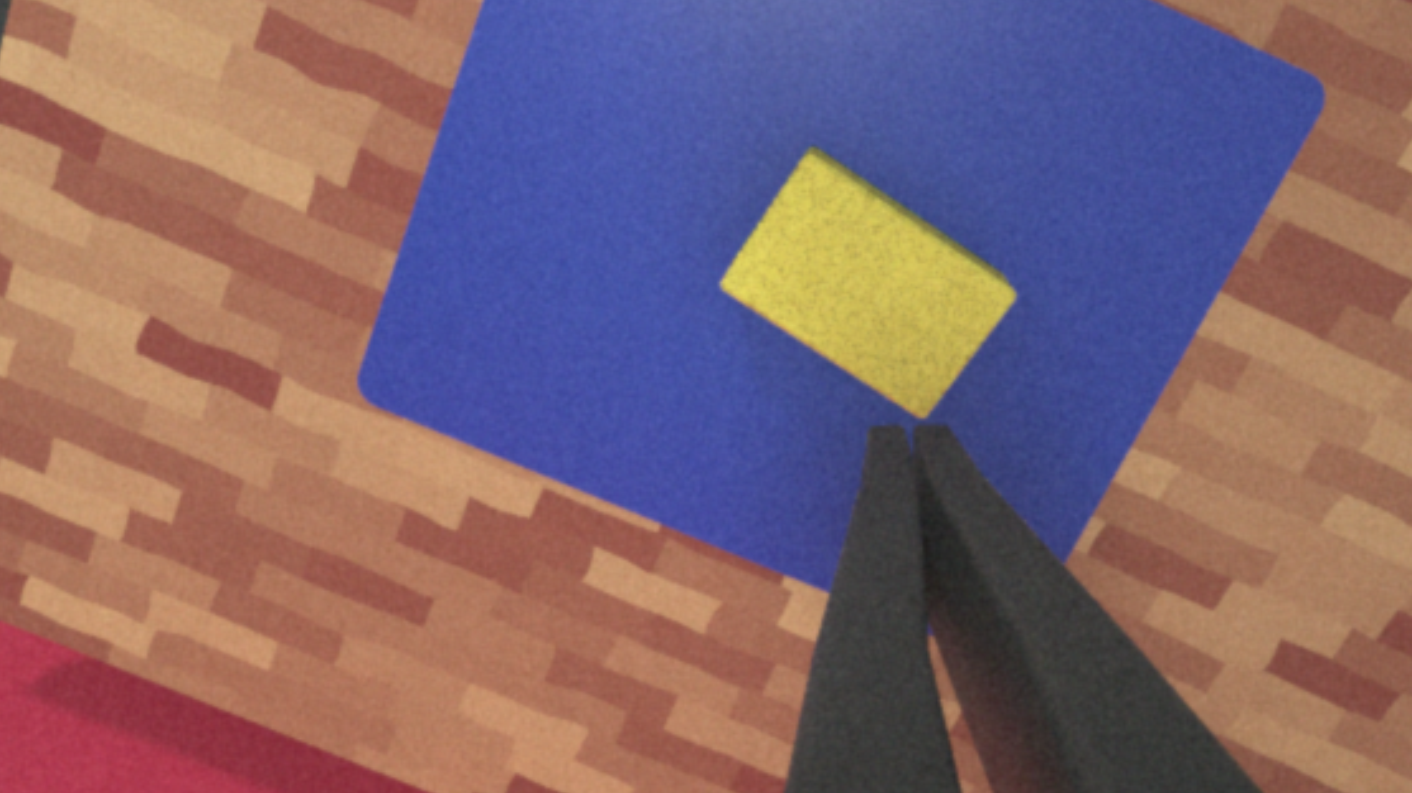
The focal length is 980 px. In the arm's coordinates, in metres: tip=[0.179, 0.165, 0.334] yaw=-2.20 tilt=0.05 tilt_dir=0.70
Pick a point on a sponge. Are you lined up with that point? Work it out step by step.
Sponge: pixel (868, 282)
Where the gripper would land: (865, 173)
Gap right in the image ~ 0.001 m
Gap up in the image ~ -0.044 m
Image right, in the arm's axes = (cos(yaw), sin(yaw)) = (cos(-2.20), sin(-2.20)) = (-0.589, -0.808)
Image up, in the arm's axes = (-sin(yaw), cos(yaw)) = (0.808, -0.589)
Move = gap right * image right + gap up * image up = 0.001 * (-0.589, -0.808) + (-0.044) * (0.808, -0.589) = (-0.036, 0.025) m
Goal = tip + move = (0.179, 0.165) + (-0.036, 0.025) = (0.143, 0.190) m
Distance to move = sqrt((-0.036)**2 + 0.025**2) = 0.044 m
Lined up (within 0.02 m)? 0.044 >= 0.02, so no
